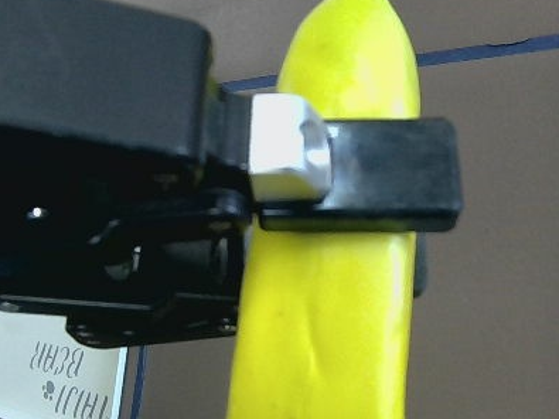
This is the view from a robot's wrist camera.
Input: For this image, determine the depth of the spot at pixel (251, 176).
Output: I'd say 12 cm.
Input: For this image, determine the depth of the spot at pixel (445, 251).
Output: I'd say 45 cm.
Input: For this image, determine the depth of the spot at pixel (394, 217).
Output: I'd say 13 cm.
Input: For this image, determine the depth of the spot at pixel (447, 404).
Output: I'd say 43 cm.
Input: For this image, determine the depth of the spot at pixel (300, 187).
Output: I'd say 12 cm.
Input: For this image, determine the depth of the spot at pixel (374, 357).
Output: I'd say 12 cm.
